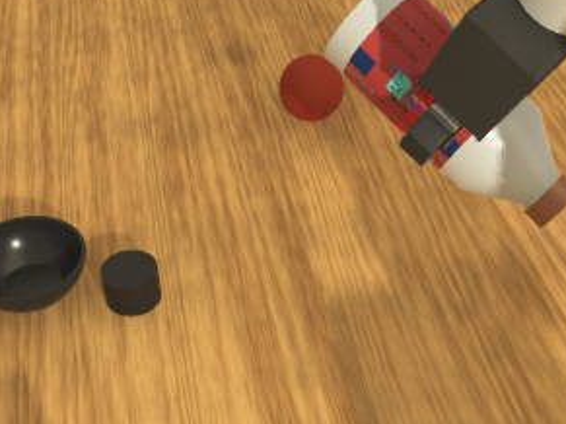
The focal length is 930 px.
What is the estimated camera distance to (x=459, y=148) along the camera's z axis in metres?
0.500

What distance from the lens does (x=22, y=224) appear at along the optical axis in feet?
2.247

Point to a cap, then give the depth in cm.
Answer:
(131,282), 63.7 cm

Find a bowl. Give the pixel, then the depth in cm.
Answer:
(24,263), 68.7 cm

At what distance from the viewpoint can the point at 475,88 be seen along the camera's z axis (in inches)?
17.17

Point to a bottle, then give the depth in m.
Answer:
(389, 76), 0.506 m

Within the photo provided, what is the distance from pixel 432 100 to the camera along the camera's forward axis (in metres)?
0.499

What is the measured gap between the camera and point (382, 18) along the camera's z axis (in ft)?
1.650

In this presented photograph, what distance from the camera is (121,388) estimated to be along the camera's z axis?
601mm
